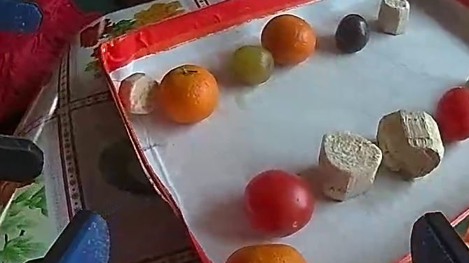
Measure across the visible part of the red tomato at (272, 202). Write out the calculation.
True span ≈ 3.1 cm
Edge pixels: (245, 202), (314, 202)
Apparent span = 314 - 245 = 69 px
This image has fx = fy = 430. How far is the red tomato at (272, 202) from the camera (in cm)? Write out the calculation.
Depth = focal length * true span / apparent span = 430 * 3.1 / 69 = 19.3 cm
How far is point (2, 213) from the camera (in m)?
0.202
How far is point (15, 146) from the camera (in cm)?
12.4
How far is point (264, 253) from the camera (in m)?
0.162
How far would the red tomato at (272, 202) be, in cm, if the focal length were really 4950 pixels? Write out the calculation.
Depth = focal length * true span / apparent span = 4950 * 3.1 / 69 = 222.4 cm
